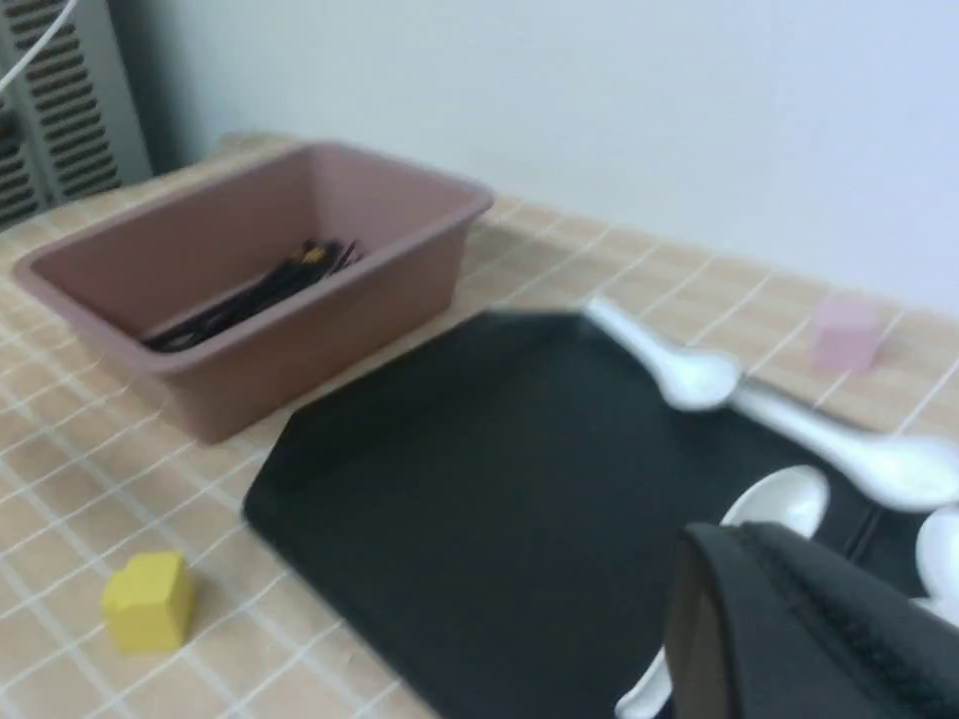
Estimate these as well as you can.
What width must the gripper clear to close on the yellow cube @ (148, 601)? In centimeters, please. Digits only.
5.1
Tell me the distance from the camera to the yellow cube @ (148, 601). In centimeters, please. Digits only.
47.0
